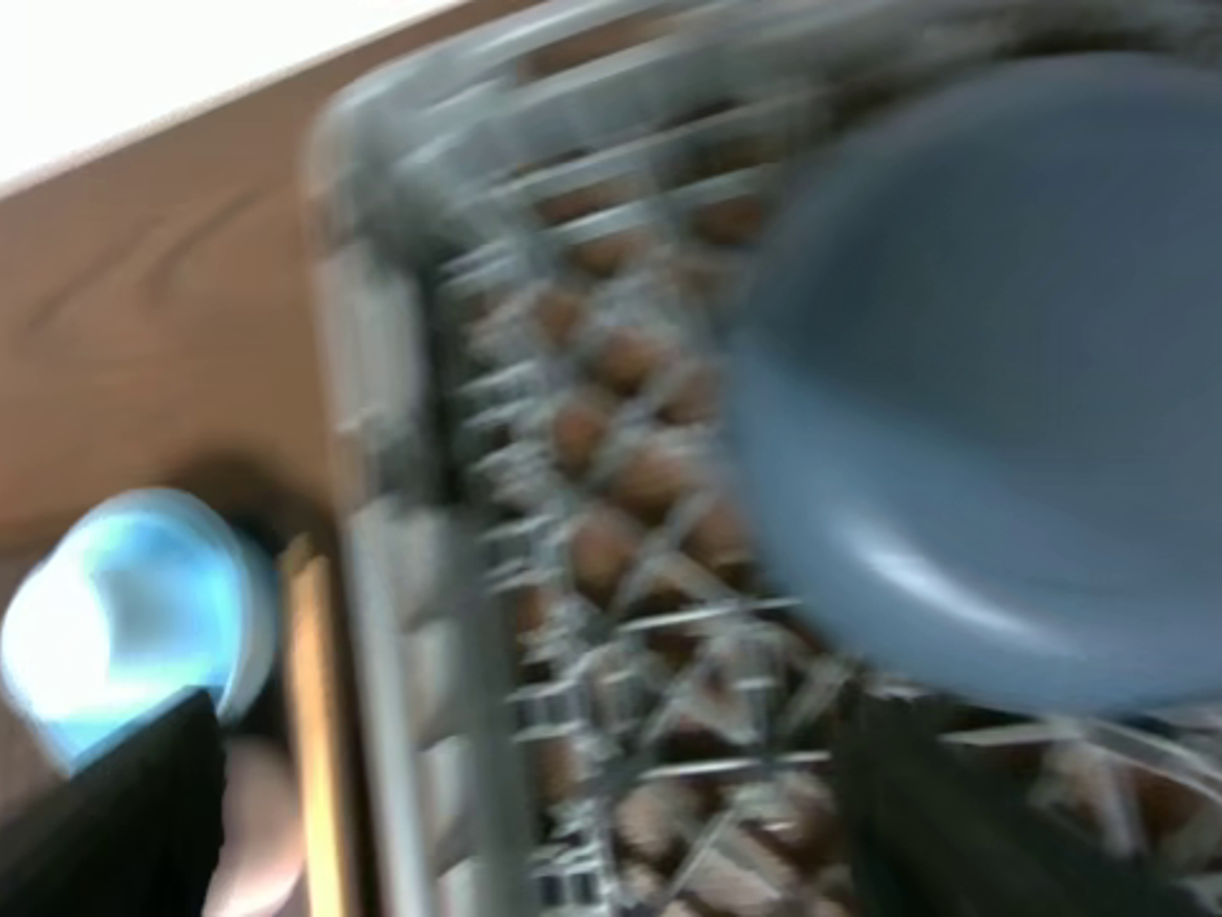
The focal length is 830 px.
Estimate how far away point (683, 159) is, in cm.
34.2
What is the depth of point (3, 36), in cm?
39.4
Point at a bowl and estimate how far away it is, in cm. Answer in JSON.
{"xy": [1050, 383], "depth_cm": 21.5}
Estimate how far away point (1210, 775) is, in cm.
25.7
